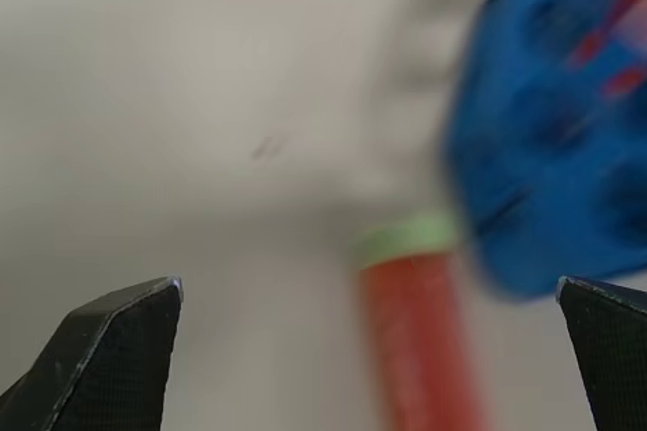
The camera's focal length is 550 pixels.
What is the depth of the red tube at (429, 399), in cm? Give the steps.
Physical size ≈ 2.9 cm
Opposite edges: (385, 409), (479, 390)
Size in the image = √((479 - 385)² + (409 - 390)²) = 96 px
Distance = focal length × physical size / size in the image = 550 × 2.9 / 96 = 16.6 cm
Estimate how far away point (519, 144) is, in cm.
16.9
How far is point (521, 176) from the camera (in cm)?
16.6
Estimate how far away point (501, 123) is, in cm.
17.0
